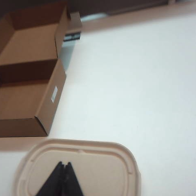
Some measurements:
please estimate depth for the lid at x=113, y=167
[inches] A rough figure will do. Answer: Looks like 12 inches.
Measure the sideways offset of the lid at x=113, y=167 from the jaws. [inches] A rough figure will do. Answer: It's 2 inches right.
